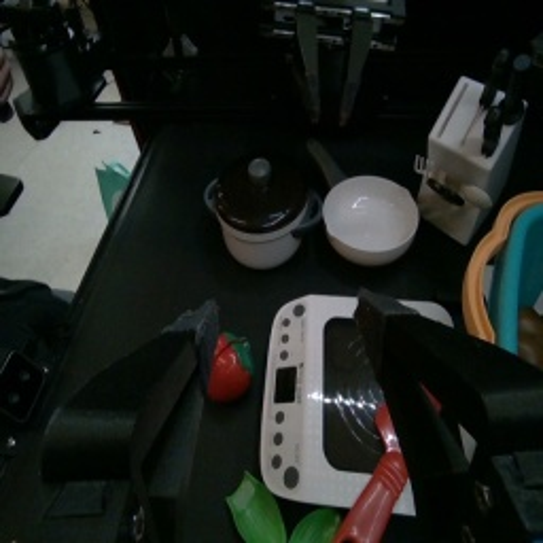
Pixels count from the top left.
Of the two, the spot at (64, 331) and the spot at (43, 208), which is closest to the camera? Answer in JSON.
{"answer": "spot at (64, 331)"}
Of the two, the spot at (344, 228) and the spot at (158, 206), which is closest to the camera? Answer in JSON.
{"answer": "spot at (344, 228)"}
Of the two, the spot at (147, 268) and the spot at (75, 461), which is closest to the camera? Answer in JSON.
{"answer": "spot at (75, 461)"}
